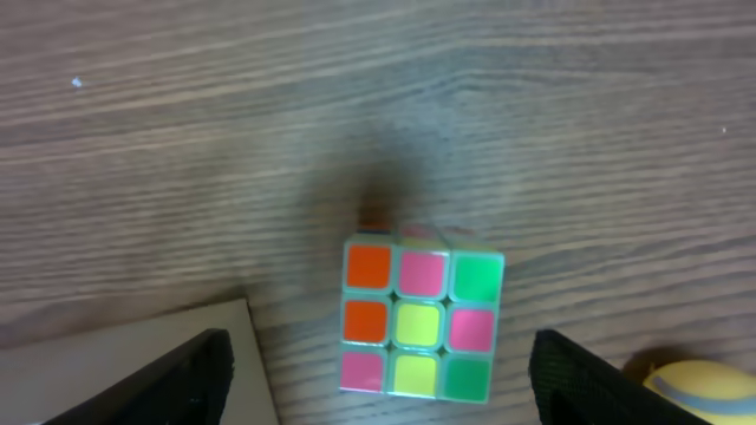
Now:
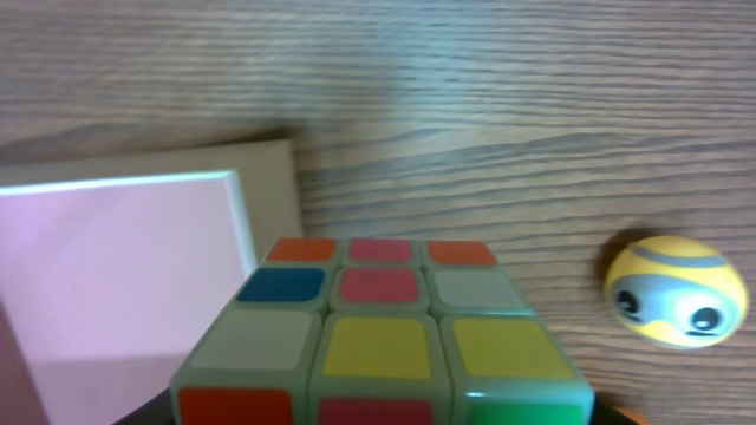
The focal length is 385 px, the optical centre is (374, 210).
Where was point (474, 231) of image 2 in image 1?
hidden
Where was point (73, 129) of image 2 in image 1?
[30, 312]
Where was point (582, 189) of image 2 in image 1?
[579, 311]
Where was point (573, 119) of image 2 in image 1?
[550, 237]
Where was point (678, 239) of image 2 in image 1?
[707, 369]
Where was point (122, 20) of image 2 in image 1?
[73, 203]
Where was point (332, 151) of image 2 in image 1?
[293, 304]
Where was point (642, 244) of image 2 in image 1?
[662, 375]
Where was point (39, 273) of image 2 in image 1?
out of view
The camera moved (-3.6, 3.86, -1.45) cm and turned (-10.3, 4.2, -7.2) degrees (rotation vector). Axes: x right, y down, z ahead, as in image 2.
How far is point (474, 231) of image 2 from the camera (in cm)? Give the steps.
In image 1: hidden, so can't triangulate
Depth by eye ≈ 22.5 cm
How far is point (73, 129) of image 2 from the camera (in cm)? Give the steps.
In image 1: (30, 312)
Lens distortion: small
Without the rotation = (30, 312) rotated by (10.3, -4.2, 7.2) degrees = (-22, 198)
Parallax in x = -22 - 73 = -95 px
Pixels from centre = -22 - 374 = -396 px
Depth = (focal length * move right - pixels from centre * move ahead) / parallax = (385 * (-3.6) - (-396) * (-1.45)) / (-95) = (-1386 - 574.2) / (-95) = -1960.2 / (-95) = 20.6 cm
